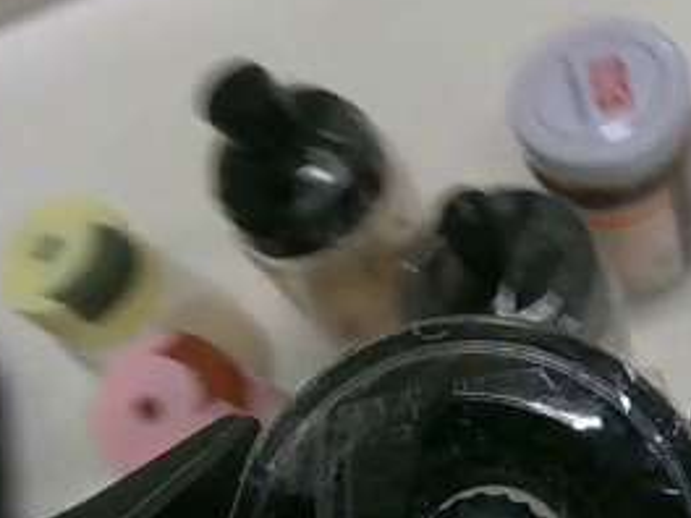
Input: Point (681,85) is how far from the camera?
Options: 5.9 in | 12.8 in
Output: 12.8 in
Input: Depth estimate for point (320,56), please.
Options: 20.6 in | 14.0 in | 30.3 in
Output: 20.6 in
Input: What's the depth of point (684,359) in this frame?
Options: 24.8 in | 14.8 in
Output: 14.8 in
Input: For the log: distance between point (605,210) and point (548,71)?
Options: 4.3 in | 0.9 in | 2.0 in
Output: 2.0 in
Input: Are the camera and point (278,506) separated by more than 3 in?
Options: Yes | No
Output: Yes
